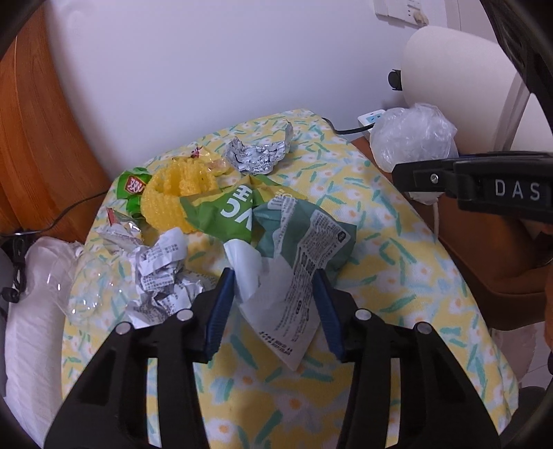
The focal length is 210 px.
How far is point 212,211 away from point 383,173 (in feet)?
0.582

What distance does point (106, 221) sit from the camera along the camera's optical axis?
0.232 metres

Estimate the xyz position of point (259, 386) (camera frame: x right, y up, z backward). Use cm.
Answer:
(-0.8, -9.5, -9.9)

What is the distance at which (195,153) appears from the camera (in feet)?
0.747

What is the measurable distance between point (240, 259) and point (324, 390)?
0.090m

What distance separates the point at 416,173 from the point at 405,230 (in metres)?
0.070

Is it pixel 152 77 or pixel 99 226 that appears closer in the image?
pixel 99 226

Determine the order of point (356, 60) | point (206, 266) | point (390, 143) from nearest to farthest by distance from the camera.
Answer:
point (390, 143) → point (206, 266) → point (356, 60)

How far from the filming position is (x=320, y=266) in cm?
12.4

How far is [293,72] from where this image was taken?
1.035 ft

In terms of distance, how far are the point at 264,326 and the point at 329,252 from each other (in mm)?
61

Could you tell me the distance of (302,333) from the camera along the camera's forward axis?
0.353 feet

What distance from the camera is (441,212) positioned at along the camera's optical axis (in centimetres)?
20.5

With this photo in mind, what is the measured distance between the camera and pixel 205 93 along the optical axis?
306mm

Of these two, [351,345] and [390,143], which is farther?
[390,143]

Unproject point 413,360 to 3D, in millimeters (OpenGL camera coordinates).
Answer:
(51, -49, -53)

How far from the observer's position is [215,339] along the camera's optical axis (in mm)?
74
